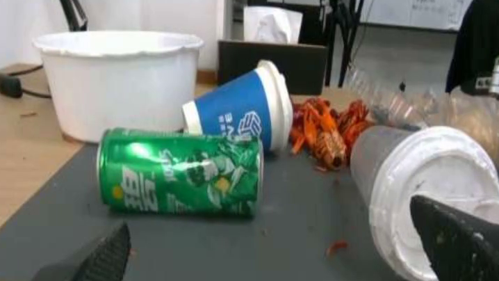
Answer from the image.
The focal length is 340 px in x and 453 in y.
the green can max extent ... 14.1 cm
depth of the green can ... 28.5 cm
